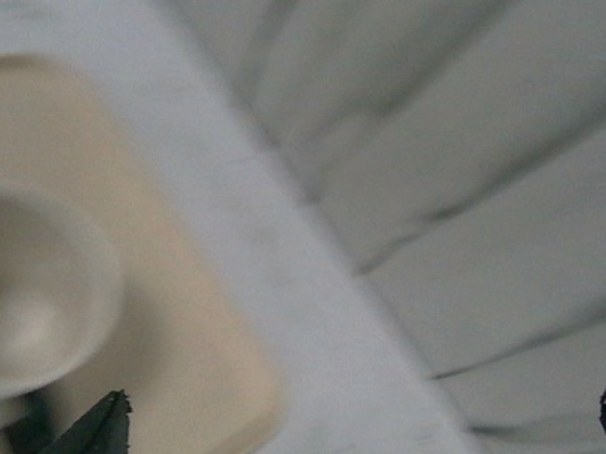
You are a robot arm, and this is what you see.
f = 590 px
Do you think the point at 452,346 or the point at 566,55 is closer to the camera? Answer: Measured from the camera, the closer of the point at 452,346 and the point at 566,55 is the point at 566,55.
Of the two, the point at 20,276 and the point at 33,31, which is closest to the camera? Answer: Of the point at 20,276 and the point at 33,31, nearest the camera position is the point at 20,276.
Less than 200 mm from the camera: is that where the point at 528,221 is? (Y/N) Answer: N
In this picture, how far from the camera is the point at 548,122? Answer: Relative to the camera, the point at 548,122 sits at a depth of 315 mm.
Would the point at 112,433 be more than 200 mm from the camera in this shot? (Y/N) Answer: N
